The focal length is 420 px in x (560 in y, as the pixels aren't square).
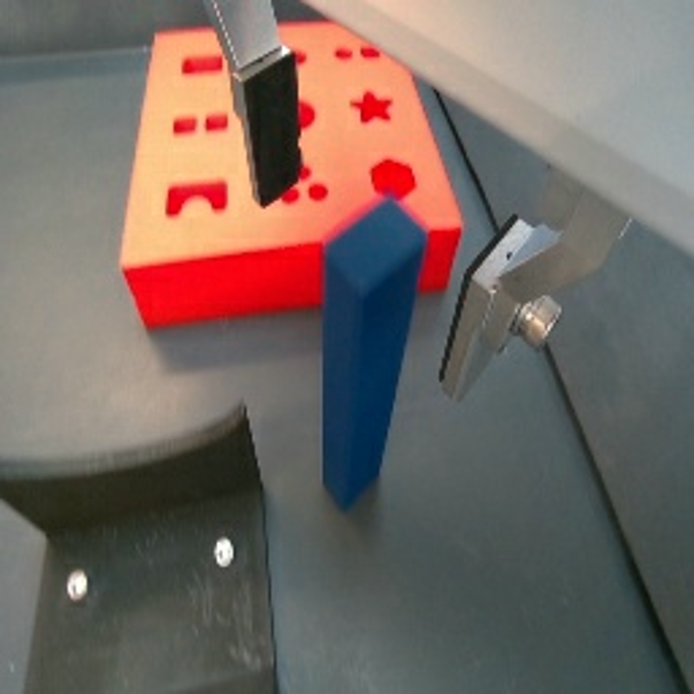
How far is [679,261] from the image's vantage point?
254 mm

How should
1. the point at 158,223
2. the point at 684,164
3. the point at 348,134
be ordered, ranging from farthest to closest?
the point at 348,134
the point at 158,223
the point at 684,164

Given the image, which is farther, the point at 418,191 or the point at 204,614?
the point at 418,191

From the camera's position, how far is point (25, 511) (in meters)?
0.209

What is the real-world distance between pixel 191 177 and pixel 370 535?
0.222 m

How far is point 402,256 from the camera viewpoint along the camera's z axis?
0.454ft

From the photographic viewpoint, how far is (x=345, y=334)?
0.493 ft

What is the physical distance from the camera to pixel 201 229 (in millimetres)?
281

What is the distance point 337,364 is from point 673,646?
0.706 ft

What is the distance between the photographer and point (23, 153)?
1.273 feet

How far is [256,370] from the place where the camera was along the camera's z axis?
0.294m

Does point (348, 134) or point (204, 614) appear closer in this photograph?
point (204, 614)

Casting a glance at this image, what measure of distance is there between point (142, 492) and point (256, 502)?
6.2 centimetres

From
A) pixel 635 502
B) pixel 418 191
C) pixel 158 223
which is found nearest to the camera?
pixel 635 502

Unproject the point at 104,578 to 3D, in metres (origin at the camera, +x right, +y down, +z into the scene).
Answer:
(-0.126, 0.093, 0.225)

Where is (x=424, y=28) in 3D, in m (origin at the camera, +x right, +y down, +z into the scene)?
(0.016, -0.044, 0.077)

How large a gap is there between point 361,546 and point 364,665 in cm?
4.6

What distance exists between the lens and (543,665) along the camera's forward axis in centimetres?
22.1

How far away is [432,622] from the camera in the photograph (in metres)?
0.228

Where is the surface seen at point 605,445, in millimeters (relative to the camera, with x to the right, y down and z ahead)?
(167, 46, 262)

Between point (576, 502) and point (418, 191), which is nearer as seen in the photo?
point (576, 502)

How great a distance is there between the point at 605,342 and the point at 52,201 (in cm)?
44.0

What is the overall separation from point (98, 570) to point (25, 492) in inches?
2.03
